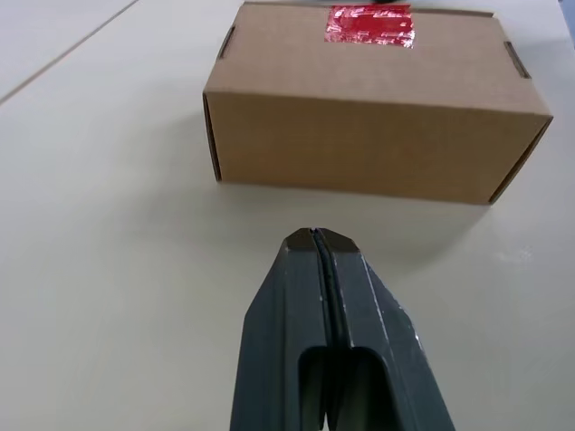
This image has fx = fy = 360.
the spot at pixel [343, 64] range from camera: 177mm
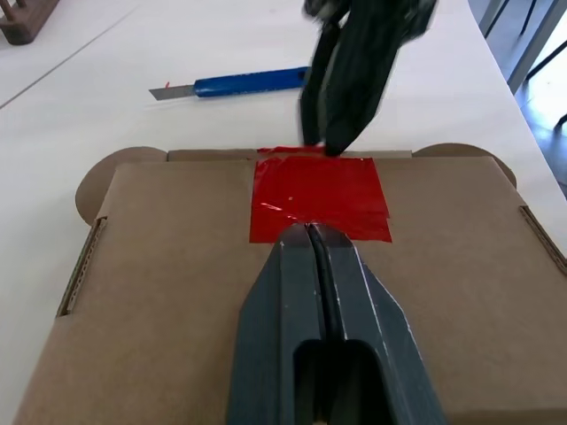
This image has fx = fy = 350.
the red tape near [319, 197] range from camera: 120mm
